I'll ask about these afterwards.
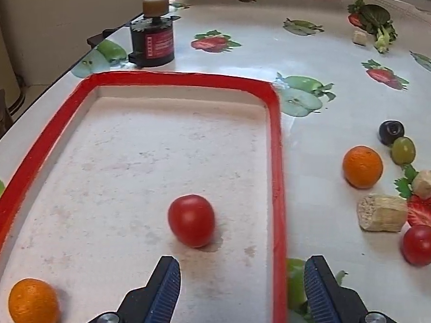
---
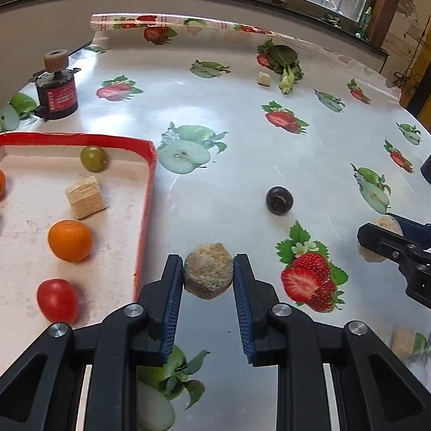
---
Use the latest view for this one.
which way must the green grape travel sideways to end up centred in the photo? Right
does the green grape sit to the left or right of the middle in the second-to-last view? Right
